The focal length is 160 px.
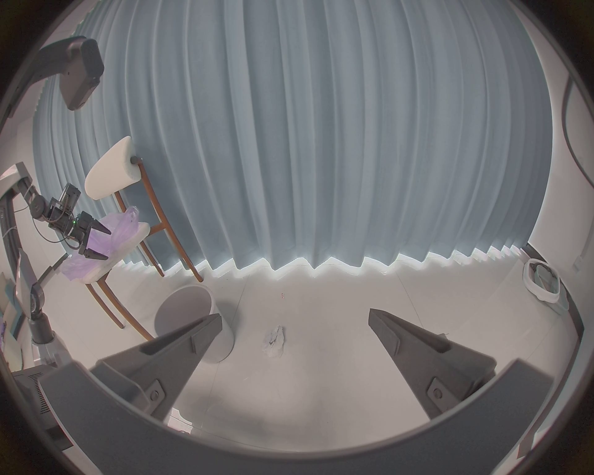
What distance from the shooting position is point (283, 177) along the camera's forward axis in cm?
69.1

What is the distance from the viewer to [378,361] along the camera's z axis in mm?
468

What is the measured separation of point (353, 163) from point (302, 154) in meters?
0.218

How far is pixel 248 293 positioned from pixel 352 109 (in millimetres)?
978

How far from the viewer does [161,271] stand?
0.935m

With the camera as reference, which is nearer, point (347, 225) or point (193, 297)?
point (193, 297)

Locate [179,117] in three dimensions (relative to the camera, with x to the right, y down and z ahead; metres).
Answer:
(-0.529, -0.540, 0.514)

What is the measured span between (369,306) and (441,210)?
1.973 ft

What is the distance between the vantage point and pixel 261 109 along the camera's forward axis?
0.478 m

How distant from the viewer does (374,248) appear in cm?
89.6

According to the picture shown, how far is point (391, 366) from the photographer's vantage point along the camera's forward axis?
1.436ft

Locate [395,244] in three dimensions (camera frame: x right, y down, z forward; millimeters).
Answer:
(577, 37, 844)

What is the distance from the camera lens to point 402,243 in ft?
2.879

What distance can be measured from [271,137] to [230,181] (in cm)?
27.6

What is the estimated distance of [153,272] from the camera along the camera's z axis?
999 mm

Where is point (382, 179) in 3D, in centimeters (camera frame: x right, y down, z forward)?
(38.5, -26.4, 64.6)

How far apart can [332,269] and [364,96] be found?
869mm

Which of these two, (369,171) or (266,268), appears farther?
(266,268)

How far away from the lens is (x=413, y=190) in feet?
2.072

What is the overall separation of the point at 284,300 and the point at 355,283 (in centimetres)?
39.6

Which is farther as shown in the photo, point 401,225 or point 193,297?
point 401,225
